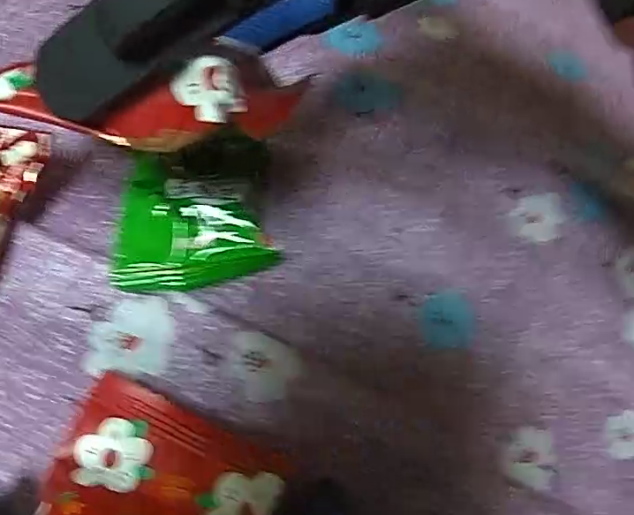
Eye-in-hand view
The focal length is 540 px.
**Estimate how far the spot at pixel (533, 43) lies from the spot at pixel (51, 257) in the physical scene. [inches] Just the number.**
9.7

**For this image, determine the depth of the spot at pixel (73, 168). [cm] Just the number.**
15.7

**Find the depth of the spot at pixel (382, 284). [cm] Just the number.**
15.5

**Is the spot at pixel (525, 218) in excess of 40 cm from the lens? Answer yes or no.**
no

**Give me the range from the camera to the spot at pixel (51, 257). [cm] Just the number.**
14.0

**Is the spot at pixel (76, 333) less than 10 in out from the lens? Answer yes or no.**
yes

